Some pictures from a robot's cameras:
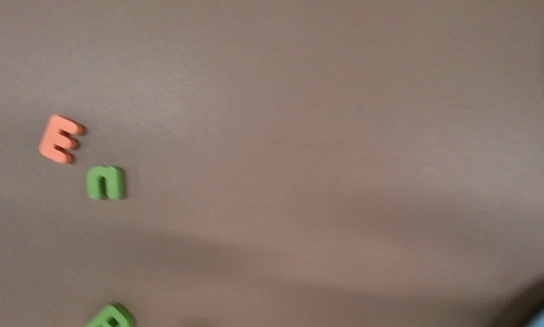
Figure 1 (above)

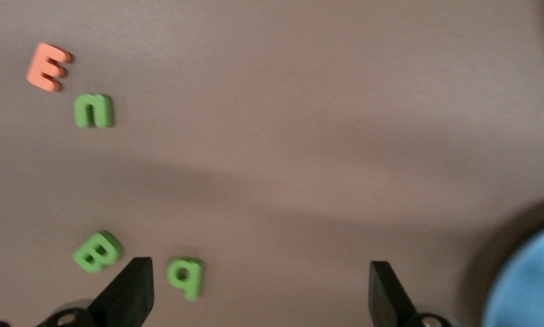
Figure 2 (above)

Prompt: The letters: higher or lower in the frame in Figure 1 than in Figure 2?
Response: Lower

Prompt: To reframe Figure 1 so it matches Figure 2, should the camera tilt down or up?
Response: Down

